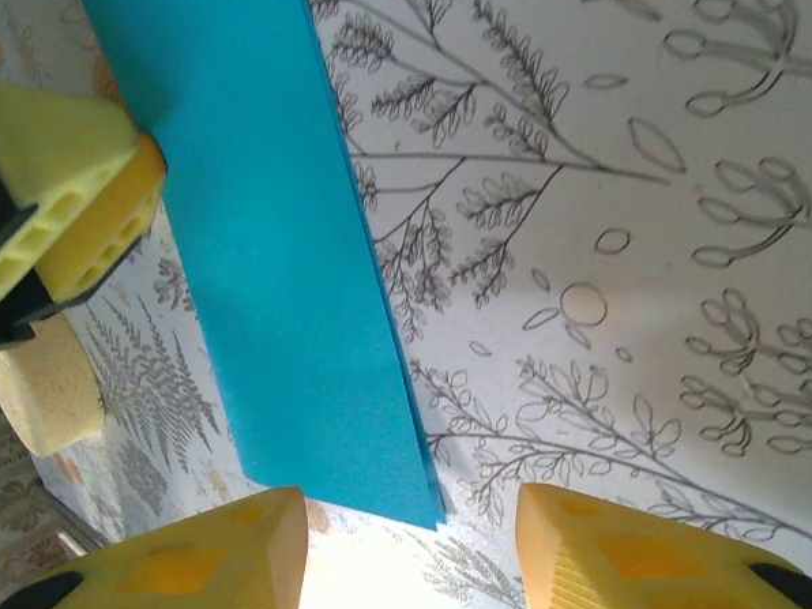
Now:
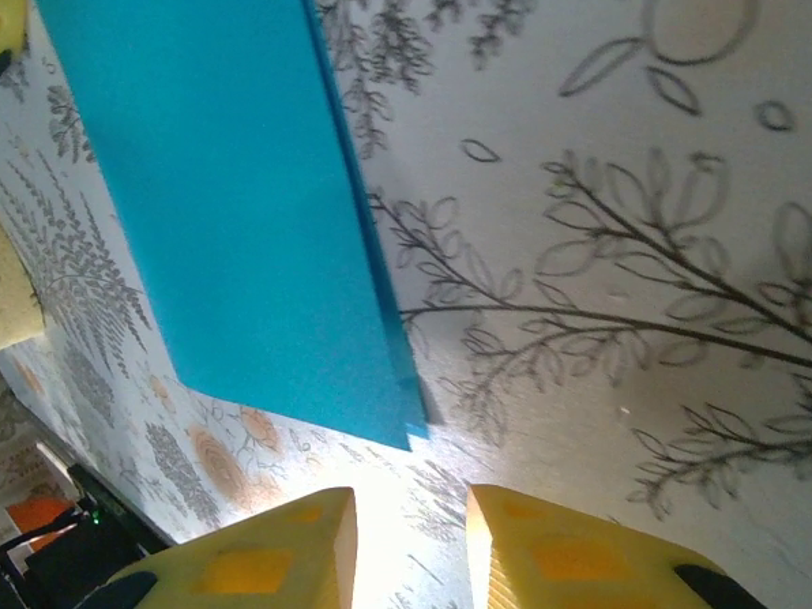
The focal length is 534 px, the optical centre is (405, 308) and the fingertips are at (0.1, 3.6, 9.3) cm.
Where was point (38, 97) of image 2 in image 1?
[149, 262]
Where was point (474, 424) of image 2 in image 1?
[482, 510]
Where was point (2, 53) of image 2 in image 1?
[135, 240]
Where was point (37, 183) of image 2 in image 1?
[130, 317]
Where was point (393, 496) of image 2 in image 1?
[423, 566]
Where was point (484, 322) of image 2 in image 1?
[486, 444]
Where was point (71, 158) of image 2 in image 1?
[169, 306]
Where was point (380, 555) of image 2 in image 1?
out of view
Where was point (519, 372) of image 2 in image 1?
[509, 476]
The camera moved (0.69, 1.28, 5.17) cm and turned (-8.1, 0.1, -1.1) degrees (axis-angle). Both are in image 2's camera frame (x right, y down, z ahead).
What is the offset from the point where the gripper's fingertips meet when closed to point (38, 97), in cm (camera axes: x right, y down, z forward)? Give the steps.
Match in image 1: (149, 262)
Lens distortion: small
Corrected for the turn = (149, 262) rotated by (8.1, -0.1, 1.1) degrees = (144, 179)
Disparity in x = 144 - 38 = 106 px
Pixels from centre = 144 - 405 = -261 px
Depth = (focal length · move right - pixels from centre · move ahead) / disparity = (534 · 0.69 - (-261) · 5.17) / 106 = (368.46 - (-1349.37)) / 106 = 1717.83 / 106 = 16.2 cm
Right of the camera ≈ -11.3 cm
Down from the camera ≈ -6.5 cm
From the fingertips = (right, down, depth) - fingertips = (-11.3, -6.5, 16.2) - (0.1, 3.6, 9.3) = (-11.4, -10.1, 6.9) cm
Is that point where the fingertips would close? no
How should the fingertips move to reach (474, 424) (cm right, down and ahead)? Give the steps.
Match in image 1: (482, 510)
Lens distortion: small
Corrected for the turn = (482, 510) rotated by (8.1, -0.1, 1.1) degrees = (475, 429)
Disparity in y = 429 - 424 = 5 px, too small to triangulate
Depth by eye ≈ 9.4 cm
Right of the camera = (x - centre x) · depth / focal length = (474 - 405) · 9.4 / 534 = 1.2 cm
Down from the camera = (y - centre y) · depth / focal length = (424 - 308) · 9.4 / 534 = 2.0 cm
From the fingertips = (right, down, depth) - fingertips = (1.2, 2.0, 9.4) - (0.1, 3.6, 9.3) = (1.1, -1.6, 0.1) cm
Is that point where the fingertips would close? maybe
